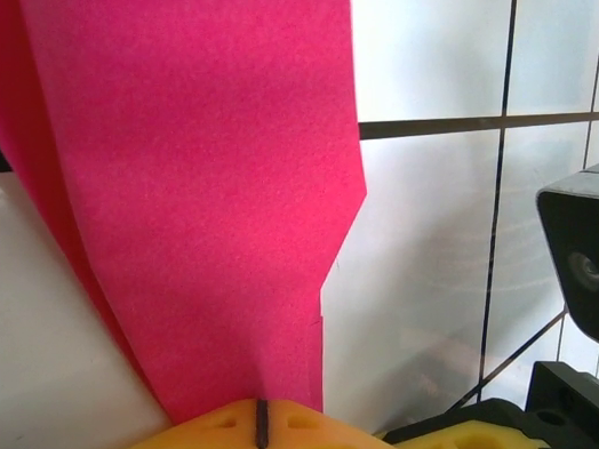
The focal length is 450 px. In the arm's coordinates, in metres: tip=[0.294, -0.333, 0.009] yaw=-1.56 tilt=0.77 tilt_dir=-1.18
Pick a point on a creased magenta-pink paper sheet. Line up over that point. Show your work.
Creased magenta-pink paper sheet: pixel (172, 119)
Going straight down, the gripper lands at: (252, 415)
Error right in the picture: about -0.020 m
Error up in the picture: about 0.058 m
Picture right, in the arm's axes = (cos(yaw), sin(yaw)) = (cos(-1.56), sin(-1.56)) = (0.011, -1.000)
Picture up, in the arm's axes = (-sin(yaw), cos(yaw)) = (1.000, 0.011)
Move = error right * picture right + error up * picture up = -0.020 * (0.011, -1.000) + 0.058 * (1.000, 0.011) = (0.058, 0.021) m
Target = tip + move = (0.294, -0.333) + (0.058, 0.021) = (0.352, -0.312) m
Length of the move = sqrt(0.058^2 + 0.021^2) = 0.062 m
Lined up to begin with (within 0.02 m)? 0.062 >= 0.02, so no
